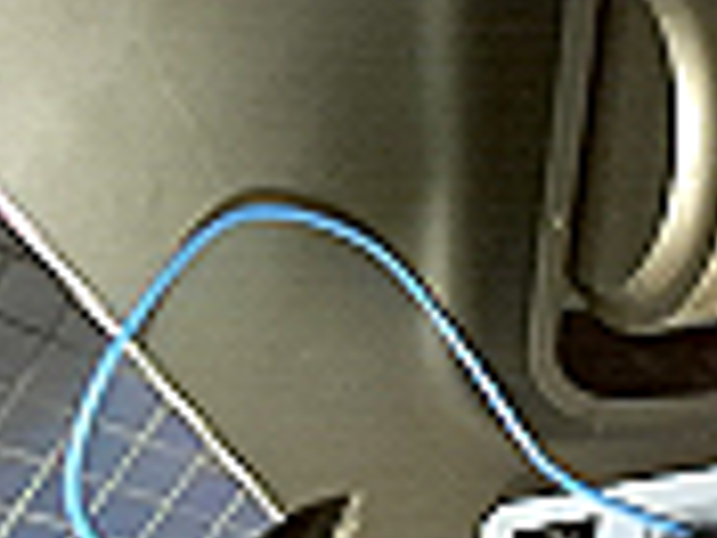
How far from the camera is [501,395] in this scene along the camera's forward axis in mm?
277

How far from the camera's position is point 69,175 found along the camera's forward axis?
24.0 cm

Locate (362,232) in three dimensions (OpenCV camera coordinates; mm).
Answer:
(2, -13, 260)

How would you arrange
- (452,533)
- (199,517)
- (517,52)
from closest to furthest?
1. (517,52)
2. (452,533)
3. (199,517)

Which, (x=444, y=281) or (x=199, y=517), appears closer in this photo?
(x=444, y=281)

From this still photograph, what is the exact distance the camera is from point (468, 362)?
274mm

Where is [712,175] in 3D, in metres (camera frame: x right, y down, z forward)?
(0.095, -0.025, 0.184)

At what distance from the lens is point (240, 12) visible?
237mm

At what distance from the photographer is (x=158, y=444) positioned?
2.167 feet

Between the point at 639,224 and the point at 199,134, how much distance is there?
0.14 metres

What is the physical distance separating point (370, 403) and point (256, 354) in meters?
0.05

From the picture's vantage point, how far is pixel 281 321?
0.27 metres

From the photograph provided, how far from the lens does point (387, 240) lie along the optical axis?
10.45 inches

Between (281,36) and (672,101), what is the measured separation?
126mm

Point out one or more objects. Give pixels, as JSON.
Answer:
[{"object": "loose blue cable", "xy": [264, 216]}]

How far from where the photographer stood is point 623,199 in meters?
0.22

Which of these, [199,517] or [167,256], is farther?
[199,517]

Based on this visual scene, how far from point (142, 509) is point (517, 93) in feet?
1.89
